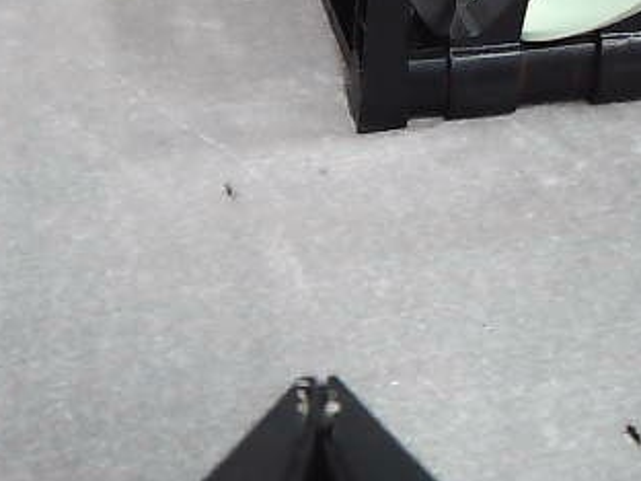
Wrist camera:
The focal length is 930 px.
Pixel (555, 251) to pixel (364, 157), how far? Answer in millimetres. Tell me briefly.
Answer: Somewhere around 64 millimetres.
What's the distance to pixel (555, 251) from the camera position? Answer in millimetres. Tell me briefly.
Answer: Somewhere near 257 millimetres.
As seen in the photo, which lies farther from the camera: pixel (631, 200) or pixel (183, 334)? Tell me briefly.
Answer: Farther: pixel (631, 200)
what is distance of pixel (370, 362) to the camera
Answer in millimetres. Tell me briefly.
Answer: It's about 229 millimetres away.
